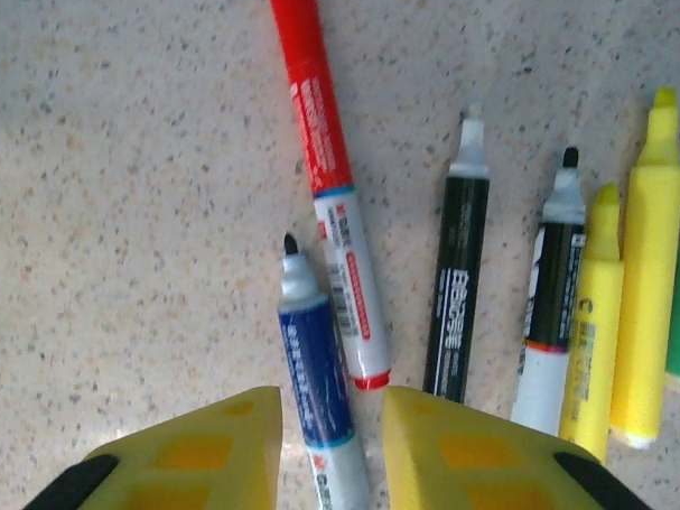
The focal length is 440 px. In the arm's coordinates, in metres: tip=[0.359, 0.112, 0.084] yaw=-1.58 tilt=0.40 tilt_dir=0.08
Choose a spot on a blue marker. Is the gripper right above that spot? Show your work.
Blue marker: pixel (332, 442)
Going straight down, the gripper lands at: (337, 334)
Offset right in the image ≈ -0.002 m
Offset up in the image ≈ -0.038 m
Image right, in the arm's axes = (cos(yaw), sin(yaw)) = (cos(-1.58), sin(-1.58)) = (-0.009, -1.000)
Image up, in the arm's axes = (-sin(yaw), cos(yaw)) = (1.000, -0.009)
Move = offset right · image right + offset up · image up = -0.002 · (-0.009, -1.000) + (-0.038) · (1.000, -0.009) = (-0.038, 0.002) m
Target = tip + move = (0.359, 0.112) + (-0.038, 0.002) = (0.321, 0.114) m
Length of the move = √((-0.038)² + 0.002²) = 0.038 m
Lined up (within 0.02 m)? 0.038 ≥ 0.02, so no
